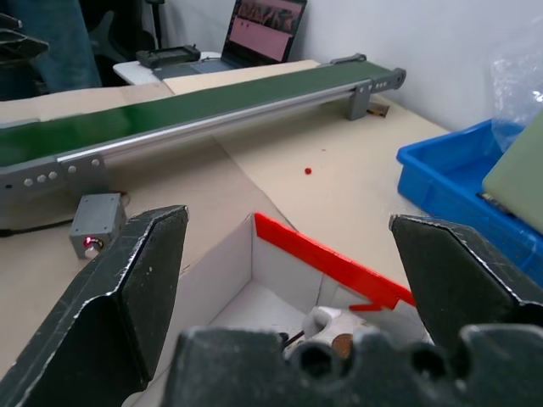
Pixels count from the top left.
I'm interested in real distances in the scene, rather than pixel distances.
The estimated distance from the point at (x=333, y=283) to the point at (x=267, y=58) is 81.9 cm.
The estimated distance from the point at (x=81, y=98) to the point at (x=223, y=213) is 40.0 cm.
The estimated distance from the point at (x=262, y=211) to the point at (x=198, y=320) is 16.8 cm.
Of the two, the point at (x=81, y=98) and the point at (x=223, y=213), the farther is the point at (x=81, y=98).
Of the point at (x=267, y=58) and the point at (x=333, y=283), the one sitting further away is the point at (x=267, y=58).
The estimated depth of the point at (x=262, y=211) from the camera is 40.1 cm.
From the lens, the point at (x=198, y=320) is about 26.3 cm away.
